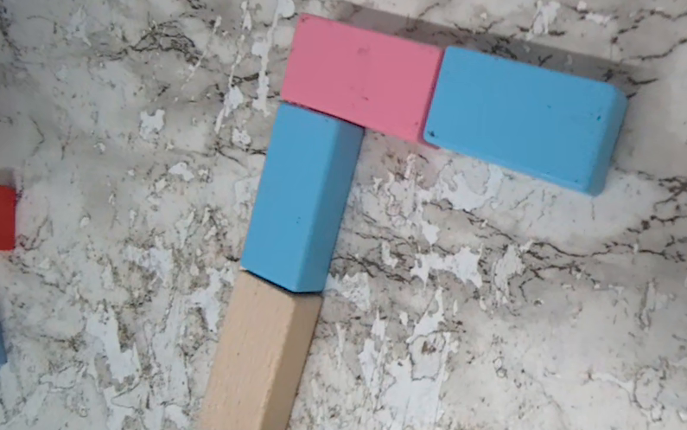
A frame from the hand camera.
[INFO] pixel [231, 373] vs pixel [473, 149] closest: pixel [473, 149]
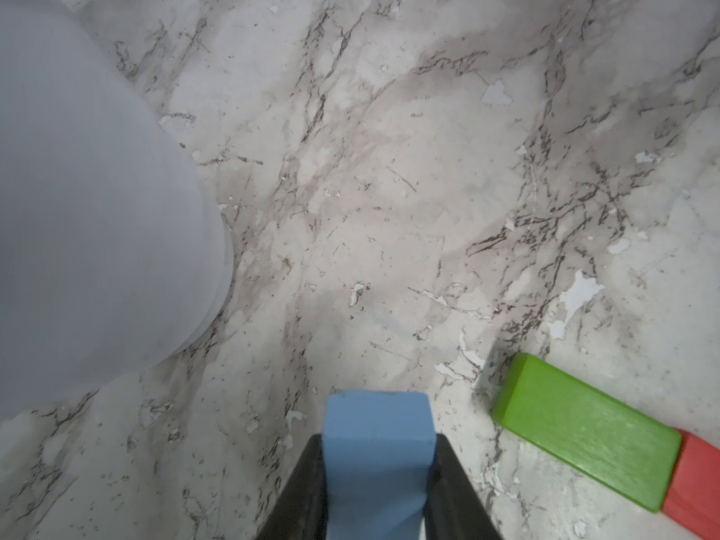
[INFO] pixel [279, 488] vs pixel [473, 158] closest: pixel [279, 488]
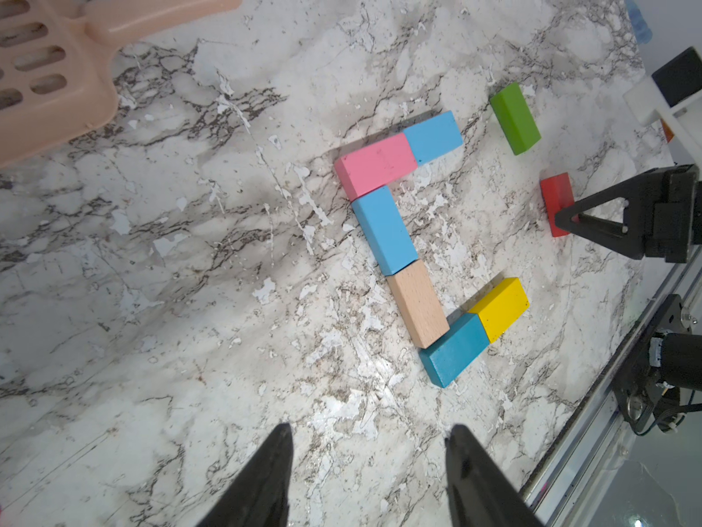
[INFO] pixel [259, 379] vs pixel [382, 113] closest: pixel [259, 379]
